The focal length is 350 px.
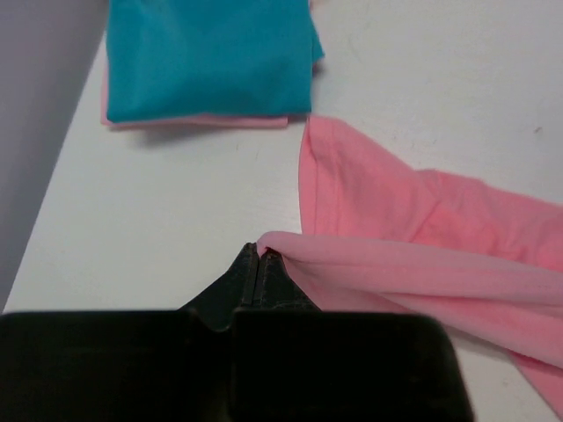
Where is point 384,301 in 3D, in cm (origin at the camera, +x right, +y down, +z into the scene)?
(8.8, 7.0, 27.6)

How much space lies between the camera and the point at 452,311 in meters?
0.27

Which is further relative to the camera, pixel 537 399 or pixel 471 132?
pixel 471 132

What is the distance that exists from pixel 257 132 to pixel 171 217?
0.13 m

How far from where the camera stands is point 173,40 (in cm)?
32.0

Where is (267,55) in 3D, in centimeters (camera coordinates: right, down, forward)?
(-0.6, -14.7, 32.0)

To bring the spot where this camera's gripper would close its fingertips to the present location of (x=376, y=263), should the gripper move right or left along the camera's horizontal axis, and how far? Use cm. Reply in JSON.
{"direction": "right", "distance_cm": 7.9}

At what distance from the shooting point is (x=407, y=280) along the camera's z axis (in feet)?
0.84

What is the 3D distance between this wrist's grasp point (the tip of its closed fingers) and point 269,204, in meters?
0.21

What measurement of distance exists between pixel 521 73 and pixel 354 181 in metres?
0.19

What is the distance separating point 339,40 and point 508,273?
0.28 m

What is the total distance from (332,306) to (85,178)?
32.6 cm

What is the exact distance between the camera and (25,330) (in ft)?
0.11

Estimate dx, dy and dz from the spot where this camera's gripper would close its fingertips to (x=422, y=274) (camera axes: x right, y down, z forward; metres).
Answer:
(0.116, 0.028, 0.107)

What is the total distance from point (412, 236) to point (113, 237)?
1.036ft

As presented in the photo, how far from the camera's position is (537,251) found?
0.28 meters

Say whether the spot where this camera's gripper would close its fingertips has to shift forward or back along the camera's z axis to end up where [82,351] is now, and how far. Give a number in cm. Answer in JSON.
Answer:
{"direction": "back", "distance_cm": 11.7}

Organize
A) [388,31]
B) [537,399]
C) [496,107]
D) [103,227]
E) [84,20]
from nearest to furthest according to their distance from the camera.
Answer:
1. [537,399]
2. [496,107]
3. [388,31]
4. [103,227]
5. [84,20]

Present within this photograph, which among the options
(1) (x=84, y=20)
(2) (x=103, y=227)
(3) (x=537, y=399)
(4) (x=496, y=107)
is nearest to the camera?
(3) (x=537, y=399)

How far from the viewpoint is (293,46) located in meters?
0.32

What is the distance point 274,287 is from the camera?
96 mm

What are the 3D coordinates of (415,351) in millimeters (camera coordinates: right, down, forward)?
(13, 13, 32)

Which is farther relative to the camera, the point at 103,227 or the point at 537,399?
the point at 103,227

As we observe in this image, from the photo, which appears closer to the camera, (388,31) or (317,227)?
(317,227)

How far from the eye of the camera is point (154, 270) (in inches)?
14.64

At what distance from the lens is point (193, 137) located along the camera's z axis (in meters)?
0.39

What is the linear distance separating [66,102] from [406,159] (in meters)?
0.43
